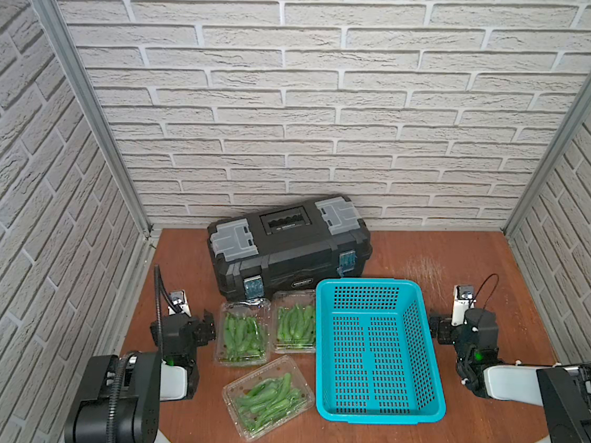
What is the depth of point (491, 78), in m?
0.90
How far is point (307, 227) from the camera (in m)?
1.00
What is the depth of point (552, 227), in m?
1.06
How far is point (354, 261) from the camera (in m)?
1.01
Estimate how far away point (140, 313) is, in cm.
103.6
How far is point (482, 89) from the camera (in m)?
0.93
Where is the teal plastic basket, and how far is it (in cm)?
(376, 357), 94.9 cm
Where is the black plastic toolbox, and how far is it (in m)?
(293, 248), 0.956 m
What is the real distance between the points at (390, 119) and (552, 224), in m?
0.54
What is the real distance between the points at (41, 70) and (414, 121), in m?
0.85
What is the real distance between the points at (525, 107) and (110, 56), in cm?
100.3
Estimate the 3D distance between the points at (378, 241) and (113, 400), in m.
0.91
